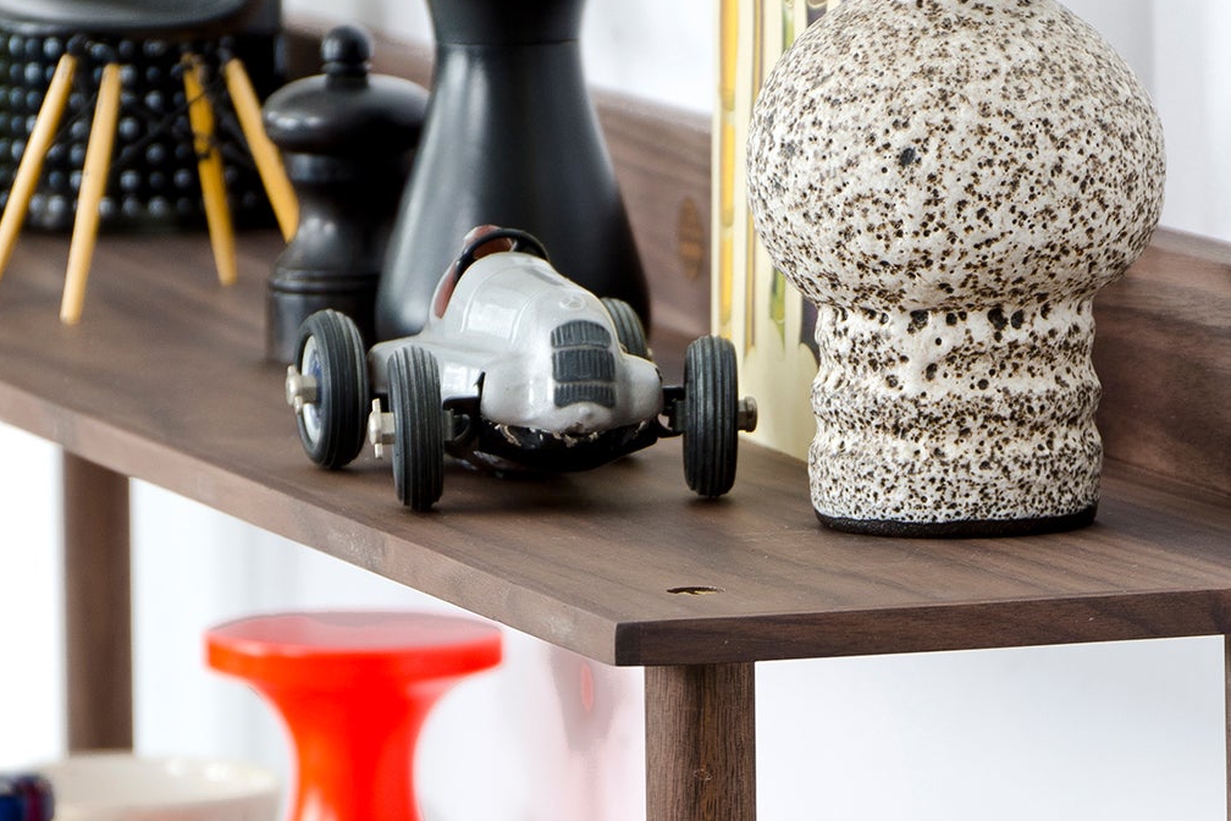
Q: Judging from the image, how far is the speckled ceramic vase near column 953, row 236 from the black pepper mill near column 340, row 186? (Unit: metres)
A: 0.35 m
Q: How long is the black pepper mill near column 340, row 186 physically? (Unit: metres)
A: 0.10 m
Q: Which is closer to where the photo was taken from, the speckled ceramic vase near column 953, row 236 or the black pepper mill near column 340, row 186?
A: the speckled ceramic vase
